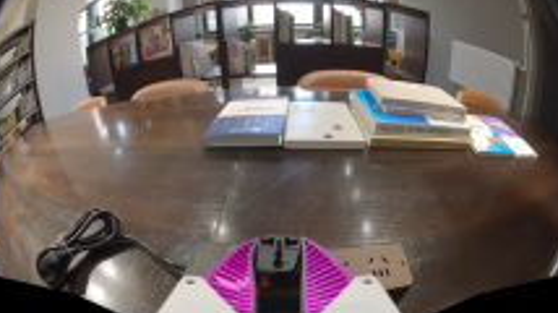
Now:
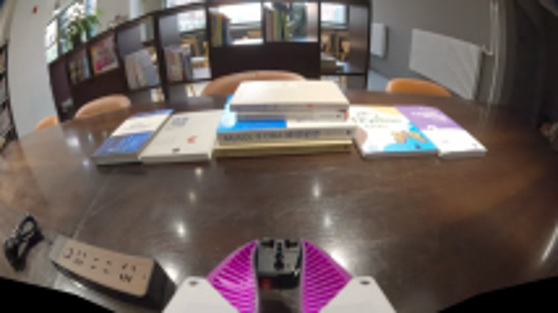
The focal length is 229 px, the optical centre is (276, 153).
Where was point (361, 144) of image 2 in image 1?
[473, 144]
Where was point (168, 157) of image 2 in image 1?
[319, 143]
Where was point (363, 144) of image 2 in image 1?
[474, 144]
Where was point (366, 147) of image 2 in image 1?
[476, 147]
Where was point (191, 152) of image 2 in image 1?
[346, 139]
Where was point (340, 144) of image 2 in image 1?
[461, 143]
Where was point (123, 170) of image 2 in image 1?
[260, 155]
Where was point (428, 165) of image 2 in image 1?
[511, 164]
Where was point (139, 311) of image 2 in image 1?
hidden
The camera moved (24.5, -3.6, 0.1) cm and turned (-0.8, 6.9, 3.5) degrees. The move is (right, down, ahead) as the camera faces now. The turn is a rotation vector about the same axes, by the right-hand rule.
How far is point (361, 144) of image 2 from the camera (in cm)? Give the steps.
Same point in image 1: (473, 144)
Lens distortion: too large to triangulate
Depth by eye ≈ 44.4 cm
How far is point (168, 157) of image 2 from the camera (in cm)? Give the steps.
Same point in image 1: (319, 143)
Lens distortion: too large to triangulate
Depth by eye ≈ 42.2 cm
